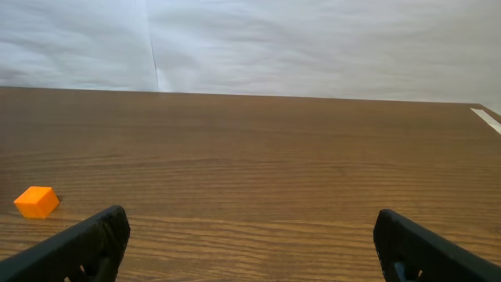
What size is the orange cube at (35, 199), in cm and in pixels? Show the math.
Real size ≈ 4.0 cm
Edges: (26, 189), (48, 214)
Apparent size = √((48 - 26)² + (214 - 189)²) = 33 px
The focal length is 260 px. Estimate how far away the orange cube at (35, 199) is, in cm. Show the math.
Depth = focal length · real size / apparent size = 260 · 4.0 / 33 = 31.5 cm
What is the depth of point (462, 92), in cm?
62.0
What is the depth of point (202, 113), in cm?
54.6
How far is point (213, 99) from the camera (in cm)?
60.5
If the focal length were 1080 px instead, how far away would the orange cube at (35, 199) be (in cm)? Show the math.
Depth = focal length · real size / apparent size = 1080 · 4.0 / 33 = 130.9 cm
